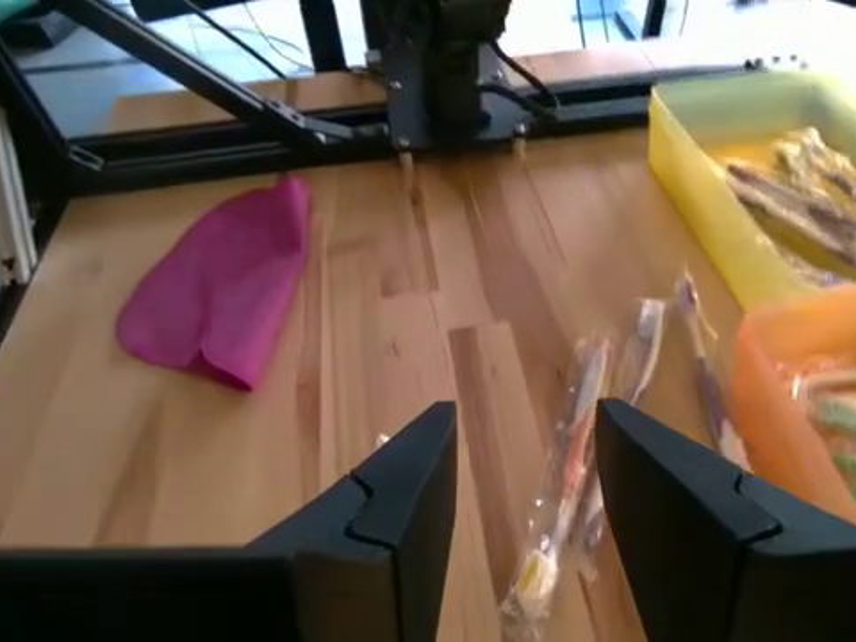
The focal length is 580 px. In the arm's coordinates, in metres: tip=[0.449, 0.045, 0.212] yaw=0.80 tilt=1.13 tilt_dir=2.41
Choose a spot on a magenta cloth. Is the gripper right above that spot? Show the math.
Magenta cloth: pixel (205, 309)
Going straight down, the gripper lands: below the picture
Error right in the picture: about -0.226 m
Error up in the picture: about 0.232 m
Picture right, in the arm's axes = (cos(yaw), sin(yaw)) = (cos(0.80), sin(0.80)) = (0.697, 0.717)
Picture up, in the arm's axes = (-sin(yaw), cos(yaw)) = (-0.717, 0.697)
Move = error right * picture right + error up * picture up = -0.226 * (0.697, 0.717) + 0.232 * (-0.717, 0.697) = (-0.324, 0.000) m
New position = tip + move = (0.449, 0.045) + (-0.324, 0.000) = (0.125, 0.045) m
Length of the move = sqrt((-0.324)^2 + 0.000^2) = 0.324 m
Lined up (within 0.02 m)? 0.324 >= 0.02, so no
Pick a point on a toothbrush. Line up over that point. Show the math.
Toothbrush: pixel (732, 443)
Going straight down, the gripper lands: below the picture
Error right in the picture: about 0.120 m
Error up in the picture: about 0.119 m
Picture right, in the arm's axes = (cos(yaw), sin(yaw)) = (cos(0.80), sin(0.80)) = (0.697, 0.717)
Picture up, in the arm's axes = (-sin(yaw), cos(yaw)) = (-0.717, 0.697)
Move = error right * picture right + error up * picture up = 0.120 * (0.697, 0.717) + 0.119 * (-0.717, 0.697) = (-0.002, 0.169) m
New position = tip + move = (0.449, 0.045) + (-0.002, 0.169) = (0.447, 0.214) m
Length of the move = sqrt((-0.002)^2 + 0.169^2) = 0.169 m
Lined up before moving (within 0.02 m)? 0.169 >= 0.02, so no
